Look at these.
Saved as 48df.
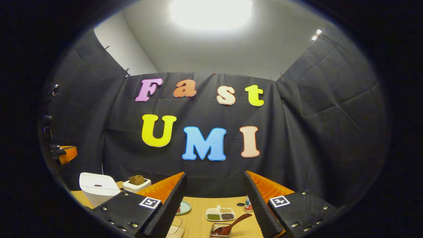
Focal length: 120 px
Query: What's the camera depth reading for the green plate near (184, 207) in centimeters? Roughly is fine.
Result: 48 centimetres
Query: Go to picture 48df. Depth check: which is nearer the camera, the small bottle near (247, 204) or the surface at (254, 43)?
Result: the small bottle near (247, 204)
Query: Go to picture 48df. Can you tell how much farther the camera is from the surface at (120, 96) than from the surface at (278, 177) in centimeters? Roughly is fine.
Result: 27 centimetres
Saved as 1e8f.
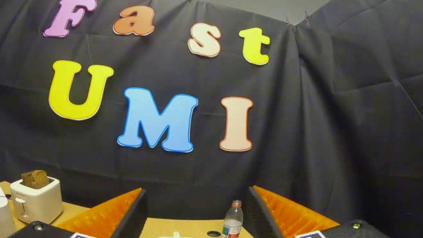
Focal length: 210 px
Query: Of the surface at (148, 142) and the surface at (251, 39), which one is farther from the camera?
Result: the surface at (251, 39)
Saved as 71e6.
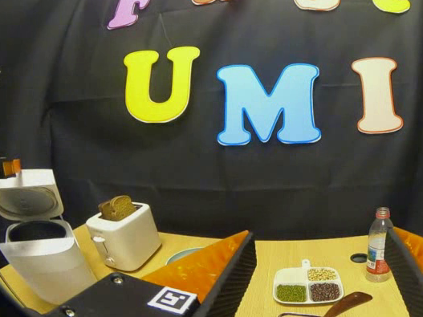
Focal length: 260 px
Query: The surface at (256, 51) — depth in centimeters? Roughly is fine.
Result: 83 centimetres
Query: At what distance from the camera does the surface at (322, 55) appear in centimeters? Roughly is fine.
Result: 75 centimetres
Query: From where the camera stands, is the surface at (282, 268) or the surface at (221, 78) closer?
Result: the surface at (282, 268)
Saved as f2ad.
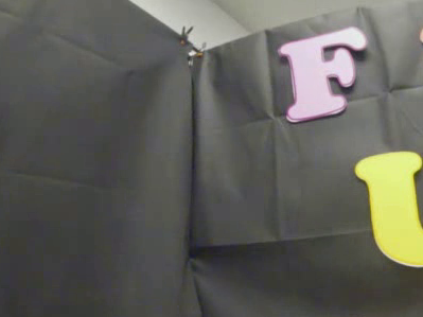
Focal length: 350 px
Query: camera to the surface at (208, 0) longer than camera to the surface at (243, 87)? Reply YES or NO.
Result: YES
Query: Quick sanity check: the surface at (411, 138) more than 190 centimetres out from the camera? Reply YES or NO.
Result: NO
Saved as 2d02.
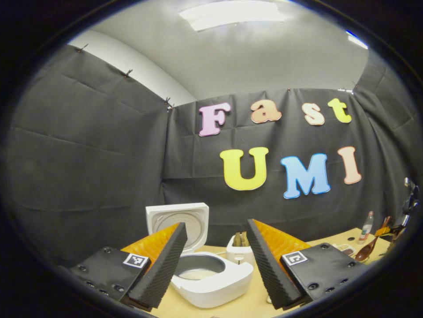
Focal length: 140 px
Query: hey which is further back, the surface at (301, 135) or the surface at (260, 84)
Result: the surface at (260, 84)
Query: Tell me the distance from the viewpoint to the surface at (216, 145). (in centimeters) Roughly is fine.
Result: 112 centimetres
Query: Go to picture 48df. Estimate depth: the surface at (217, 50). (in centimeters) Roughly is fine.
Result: 202 centimetres
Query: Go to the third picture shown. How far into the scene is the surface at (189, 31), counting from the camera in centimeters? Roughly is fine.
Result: 90 centimetres
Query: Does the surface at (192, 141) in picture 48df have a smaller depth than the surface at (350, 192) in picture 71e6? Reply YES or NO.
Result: NO
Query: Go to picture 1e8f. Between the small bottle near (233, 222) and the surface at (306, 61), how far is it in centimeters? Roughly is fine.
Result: 106 centimetres
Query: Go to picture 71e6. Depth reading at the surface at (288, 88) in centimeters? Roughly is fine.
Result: 80 centimetres
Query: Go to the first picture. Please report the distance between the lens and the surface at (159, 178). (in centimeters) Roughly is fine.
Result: 77 centimetres
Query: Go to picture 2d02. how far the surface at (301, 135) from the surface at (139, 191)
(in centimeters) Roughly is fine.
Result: 132 centimetres
